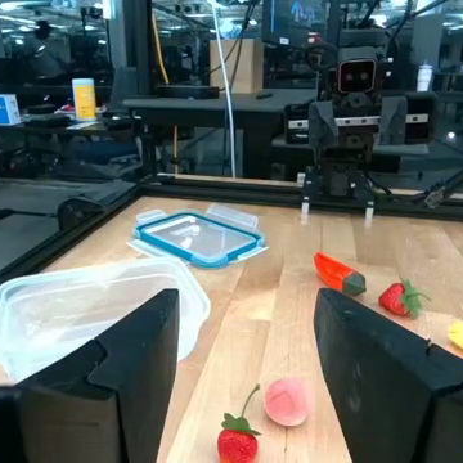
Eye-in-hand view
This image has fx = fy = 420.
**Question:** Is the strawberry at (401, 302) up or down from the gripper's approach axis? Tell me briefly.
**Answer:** It's down in the gripper's frame.

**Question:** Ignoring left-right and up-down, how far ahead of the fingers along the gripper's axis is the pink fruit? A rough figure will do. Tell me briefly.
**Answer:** 15 centimetres ahead.

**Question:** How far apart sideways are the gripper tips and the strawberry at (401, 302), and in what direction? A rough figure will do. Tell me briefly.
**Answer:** About 18 centimetres right.

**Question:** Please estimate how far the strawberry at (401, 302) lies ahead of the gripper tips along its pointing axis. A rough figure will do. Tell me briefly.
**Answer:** Around 27 centimetres forward.

